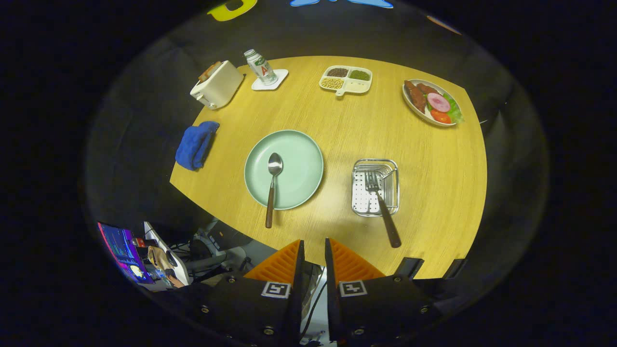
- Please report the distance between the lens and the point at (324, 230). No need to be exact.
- 34 cm.
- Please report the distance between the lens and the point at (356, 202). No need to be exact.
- 33 cm.
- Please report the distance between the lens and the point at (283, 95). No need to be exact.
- 45 cm.
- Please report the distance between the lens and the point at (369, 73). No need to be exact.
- 39 cm.
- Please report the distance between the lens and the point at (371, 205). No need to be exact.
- 32 cm.
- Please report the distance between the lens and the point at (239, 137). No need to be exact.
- 45 cm.
